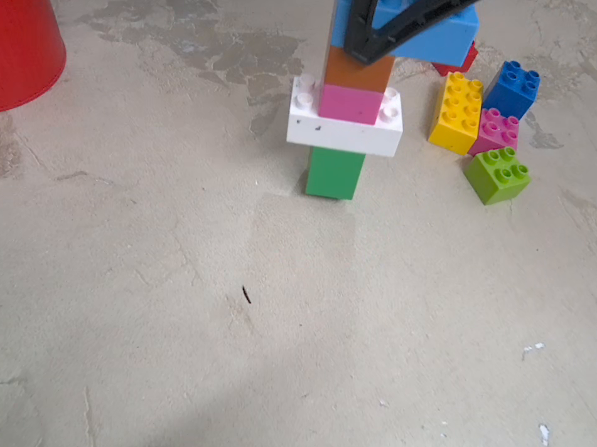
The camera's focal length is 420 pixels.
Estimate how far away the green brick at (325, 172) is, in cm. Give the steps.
True size ~ 3.2 cm
Edge pixels: (308, 170), (358, 178)
Size in the image = sqrt((358 - 308)**2 + (178 - 170)**2) = 51 px
Distance = focal length * true size / size in the image = 420 * 3.2 / 51 = 26.4 cm
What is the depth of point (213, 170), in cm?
28.2
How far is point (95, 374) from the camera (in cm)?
21.1
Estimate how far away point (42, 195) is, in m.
0.25
